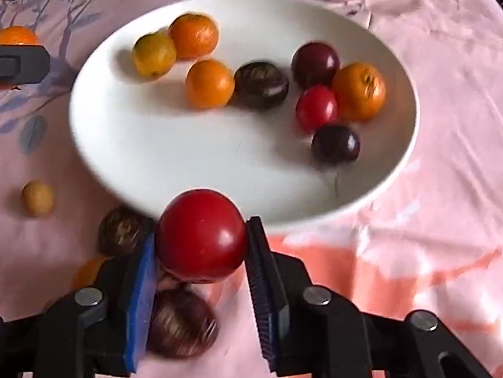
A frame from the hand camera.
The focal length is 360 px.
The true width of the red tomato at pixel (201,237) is 3.0 cm.
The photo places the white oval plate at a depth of 25.0 cm.
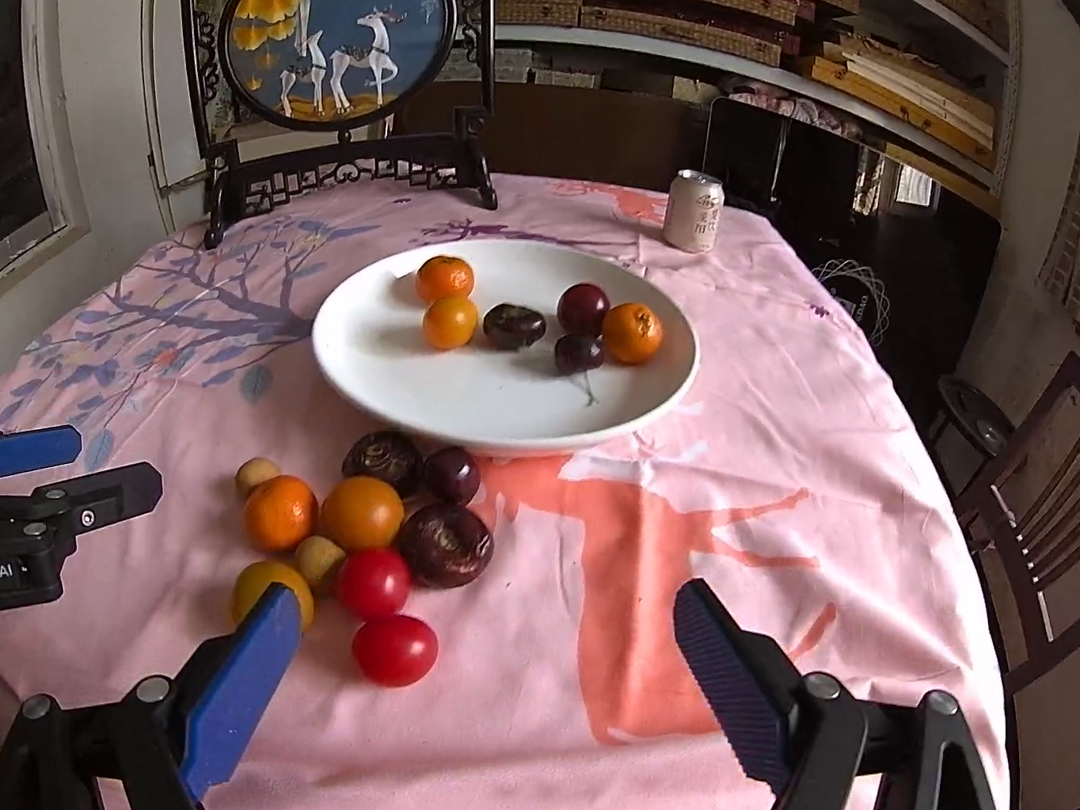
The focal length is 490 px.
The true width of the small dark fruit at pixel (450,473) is 2.7 cm.
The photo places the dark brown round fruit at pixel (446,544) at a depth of 20.6 cm.
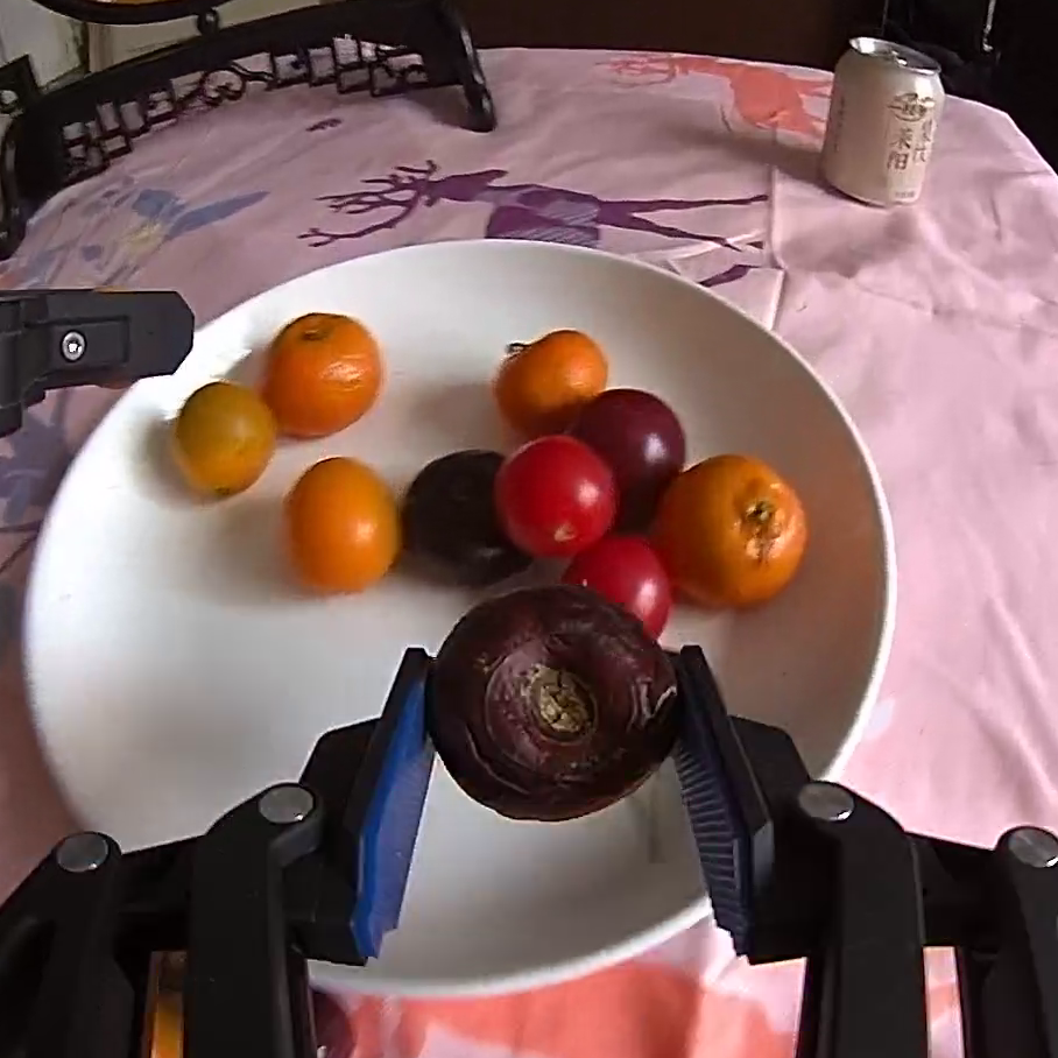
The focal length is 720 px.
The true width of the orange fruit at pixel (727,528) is 3.8 cm.
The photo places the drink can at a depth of 31.0 cm.
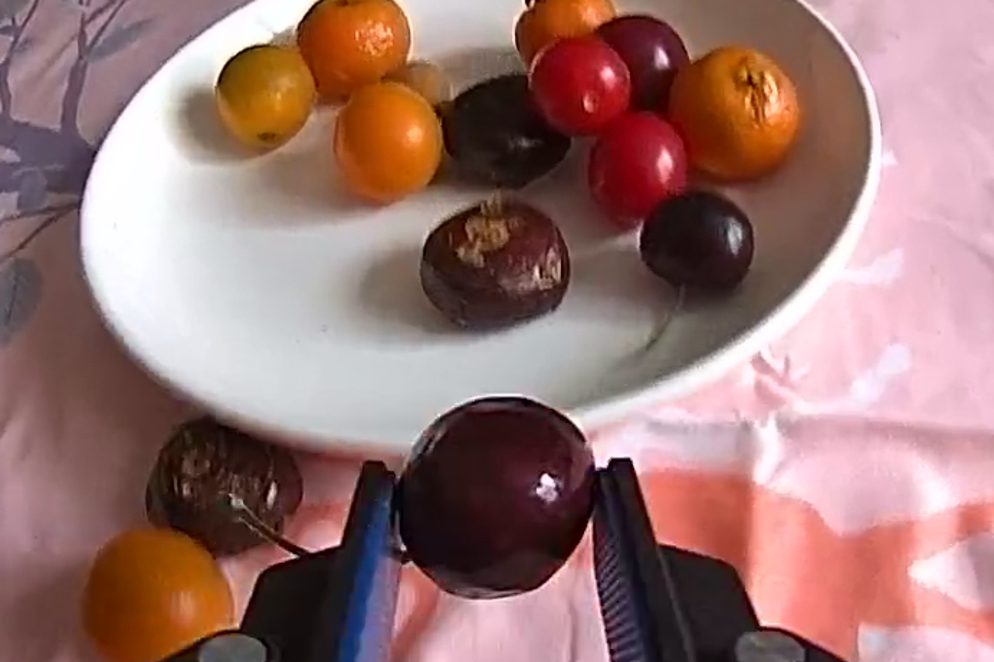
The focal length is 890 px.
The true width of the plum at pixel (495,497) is 2.6 cm.
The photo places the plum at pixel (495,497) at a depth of 11.2 cm.
